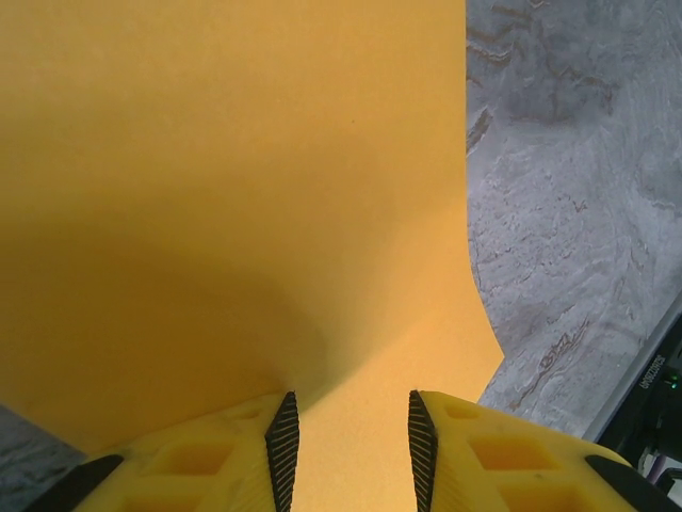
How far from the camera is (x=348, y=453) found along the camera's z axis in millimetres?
112

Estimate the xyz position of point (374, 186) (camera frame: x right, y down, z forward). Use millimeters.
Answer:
(7, -17, 99)

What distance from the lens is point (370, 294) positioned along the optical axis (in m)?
0.105

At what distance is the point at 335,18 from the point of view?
3.28 inches

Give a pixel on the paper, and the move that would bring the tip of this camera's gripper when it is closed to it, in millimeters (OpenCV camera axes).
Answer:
[234,192], offset (-22, -47, -17)

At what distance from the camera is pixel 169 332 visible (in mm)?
73

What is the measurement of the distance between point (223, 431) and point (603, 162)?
196mm

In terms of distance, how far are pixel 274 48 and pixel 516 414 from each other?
170 mm

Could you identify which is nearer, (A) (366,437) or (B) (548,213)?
(A) (366,437)

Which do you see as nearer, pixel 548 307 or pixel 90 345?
pixel 90 345

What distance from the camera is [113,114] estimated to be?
0.202 ft

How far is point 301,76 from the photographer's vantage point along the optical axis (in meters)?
0.081

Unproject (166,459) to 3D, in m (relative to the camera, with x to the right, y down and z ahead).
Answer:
(-0.028, 0.031, 0.064)

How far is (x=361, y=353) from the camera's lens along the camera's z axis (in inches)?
4.21

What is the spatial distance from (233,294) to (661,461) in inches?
15.37

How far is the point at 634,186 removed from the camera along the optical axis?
0.733 ft

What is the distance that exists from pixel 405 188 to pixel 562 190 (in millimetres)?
93
